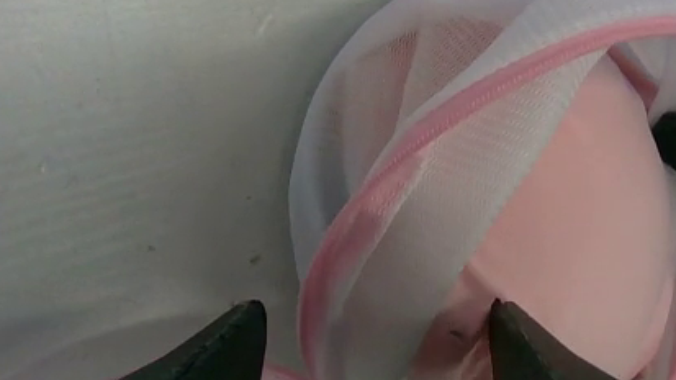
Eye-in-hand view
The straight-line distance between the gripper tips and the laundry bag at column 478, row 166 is 4.1 cm.
